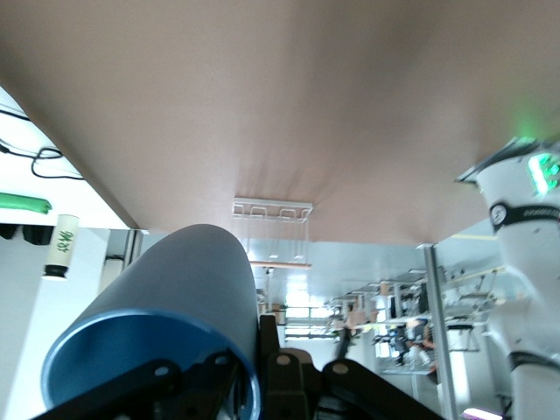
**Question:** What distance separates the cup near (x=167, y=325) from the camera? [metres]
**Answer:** Approximately 0.19 m.

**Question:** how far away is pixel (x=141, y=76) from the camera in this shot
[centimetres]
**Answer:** The camera is 52 cm from pixel (x=141, y=76).

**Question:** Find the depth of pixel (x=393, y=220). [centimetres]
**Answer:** Maybe 113 cm.

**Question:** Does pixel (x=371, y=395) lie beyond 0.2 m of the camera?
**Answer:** No.

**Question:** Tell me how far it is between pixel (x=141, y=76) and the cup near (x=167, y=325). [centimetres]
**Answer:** My estimate is 46 cm.

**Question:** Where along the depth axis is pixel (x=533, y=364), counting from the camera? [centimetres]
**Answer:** It's 60 cm away.

